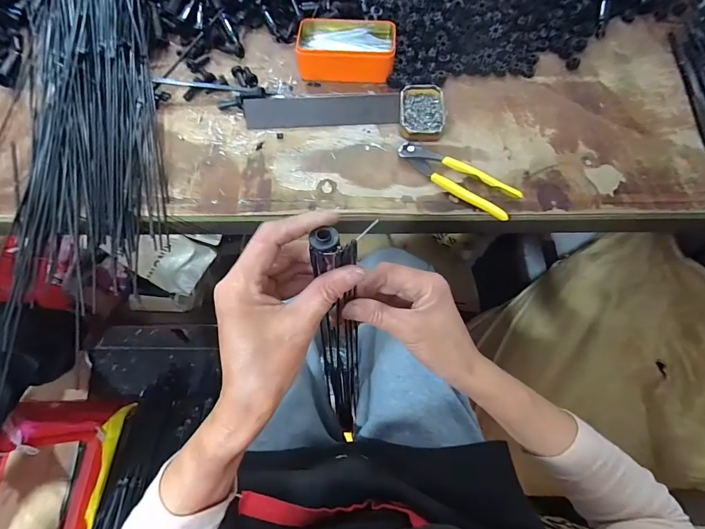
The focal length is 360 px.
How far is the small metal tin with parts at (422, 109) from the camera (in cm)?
51.2
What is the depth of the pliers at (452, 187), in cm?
47.2
